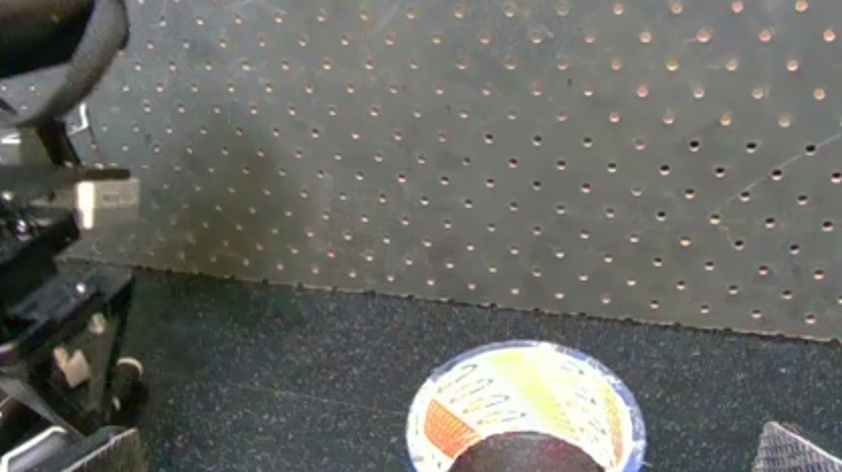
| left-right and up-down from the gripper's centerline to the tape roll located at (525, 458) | 0.03 m to the right / 0.16 m down |
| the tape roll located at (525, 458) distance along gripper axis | 0.14 m |
